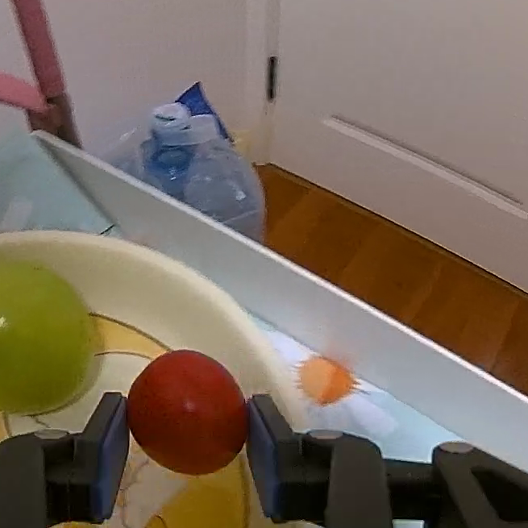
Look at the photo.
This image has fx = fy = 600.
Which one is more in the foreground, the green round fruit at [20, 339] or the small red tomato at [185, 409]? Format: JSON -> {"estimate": "small red tomato"}
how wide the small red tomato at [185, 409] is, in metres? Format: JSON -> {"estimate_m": 0.03}
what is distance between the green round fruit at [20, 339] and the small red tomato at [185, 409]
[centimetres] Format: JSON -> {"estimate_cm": 8}
